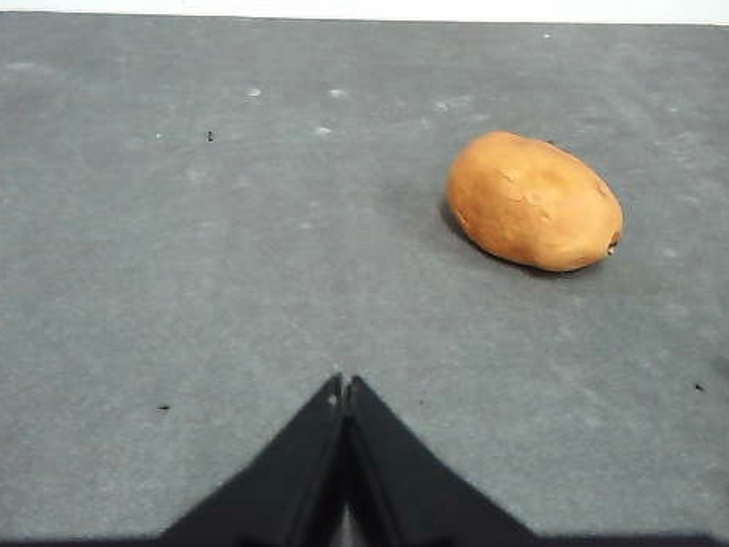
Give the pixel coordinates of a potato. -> (535,201)
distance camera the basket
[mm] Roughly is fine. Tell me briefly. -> I'd need a view that shows the basket, and this one doesn't.
